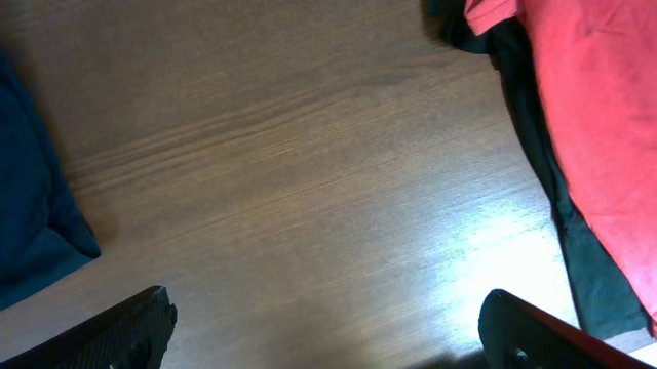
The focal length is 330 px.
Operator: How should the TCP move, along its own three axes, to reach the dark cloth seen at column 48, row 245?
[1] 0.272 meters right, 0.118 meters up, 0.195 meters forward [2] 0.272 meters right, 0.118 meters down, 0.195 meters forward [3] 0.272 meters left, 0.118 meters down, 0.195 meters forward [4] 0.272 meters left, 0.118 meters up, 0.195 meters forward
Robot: 3
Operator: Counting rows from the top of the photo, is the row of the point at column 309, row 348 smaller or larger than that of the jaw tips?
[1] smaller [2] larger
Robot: 2
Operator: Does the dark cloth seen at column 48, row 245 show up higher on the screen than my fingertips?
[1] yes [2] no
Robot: 1
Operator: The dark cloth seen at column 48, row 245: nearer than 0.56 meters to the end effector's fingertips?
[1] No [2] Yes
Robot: 2
